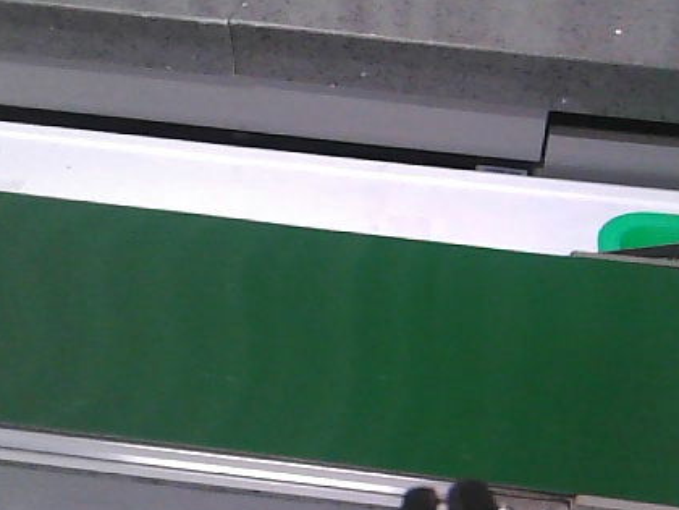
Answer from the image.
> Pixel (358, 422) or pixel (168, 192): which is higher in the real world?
Pixel (358, 422)
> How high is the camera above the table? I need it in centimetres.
31.8 cm
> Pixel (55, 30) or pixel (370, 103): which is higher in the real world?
Pixel (55, 30)
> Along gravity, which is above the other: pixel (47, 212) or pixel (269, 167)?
Pixel (47, 212)
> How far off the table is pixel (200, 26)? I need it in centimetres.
9.0 cm
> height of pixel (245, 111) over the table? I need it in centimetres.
2.6 cm
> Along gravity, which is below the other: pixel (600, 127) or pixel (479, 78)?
Pixel (600, 127)
